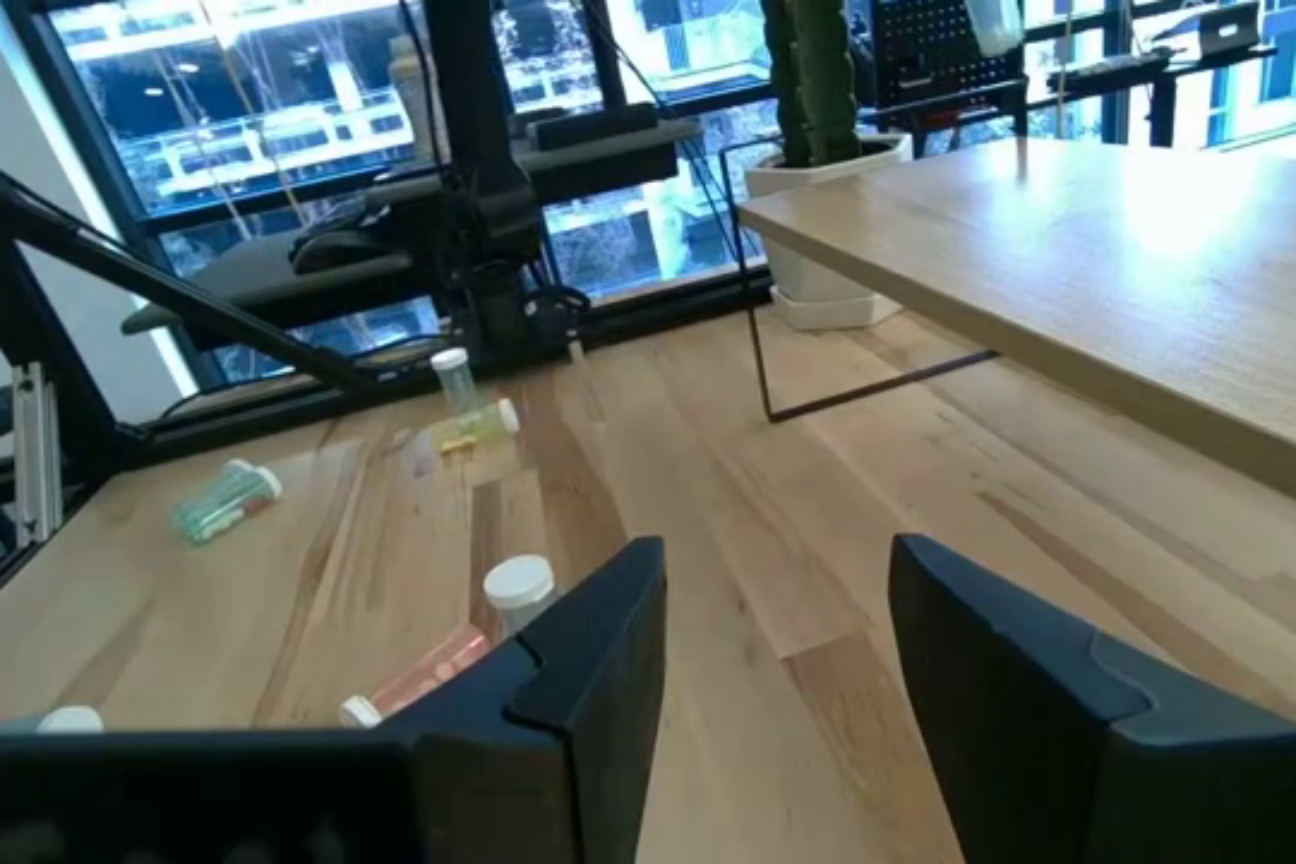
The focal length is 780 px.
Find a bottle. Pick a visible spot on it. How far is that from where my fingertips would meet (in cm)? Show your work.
Where the fingertips would meet: pixel (792, 566), depth ≈ 10.9 cm
Bottle: pixel (522, 584), depth ≈ 30.0 cm
Ahead = object depth - fingertip depth = 30.0 - 10.9 = 19.1 cm
Right of the fingertips ≈ -8.6 cm
Down from the fingertips ≈ 4.0 cm
Straight-line distance = sqrt(ahead^2 + right^2 + down^2) = sqrt(19.1^2 + (-8.6)^2 + 4.0^2) = 21.3 cm
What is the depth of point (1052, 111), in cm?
265.8
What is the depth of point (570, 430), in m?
0.580
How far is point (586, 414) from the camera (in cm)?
60.2
